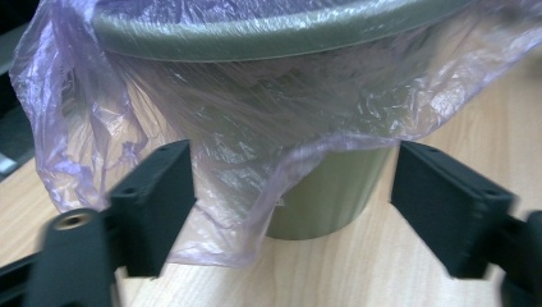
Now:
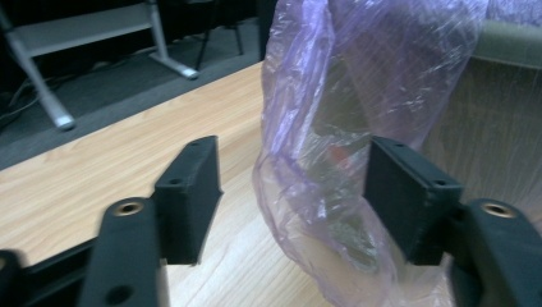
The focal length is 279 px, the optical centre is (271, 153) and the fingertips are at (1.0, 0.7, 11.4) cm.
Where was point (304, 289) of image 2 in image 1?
[229, 275]
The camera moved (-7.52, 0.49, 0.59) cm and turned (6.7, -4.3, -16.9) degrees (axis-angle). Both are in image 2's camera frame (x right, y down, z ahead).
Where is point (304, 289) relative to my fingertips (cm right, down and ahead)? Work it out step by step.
Same point in image 1: (229, 275)
Lens distortion: small
Corrected for the turn = (229, 275) rotated by (-6.7, 4.3, 16.9) degrees = (208, 298)
Parallax in x = 208 - 304 = -96 px
Pixels from centre = 208 - 271 = -63 px
Depth = (focal length * move right - pixels from centre * move ahead) / parallax = (279 * (-7.52) - (-63) * 0.59) / (-96) = (-2098.08 - (-37.17)) / (-96) = -2060.91 / (-96) = 21.5 cm
Right of the camera = (x - centre x) * depth / focal length = (304 - 271) * 21.5 / 279 = 2.5 cm
Down from the camera = (y - centre y) * depth / focal length = (289 - 153) * 21.5 / 279 = 10.5 cm
From the fingertips = (right, down, depth) - fingertips = (2.5, 10.5, 21.5) - (1.0, 0.7, 11.4) = (1.5, 9.8, 10.1) cm
Between the fingers? no
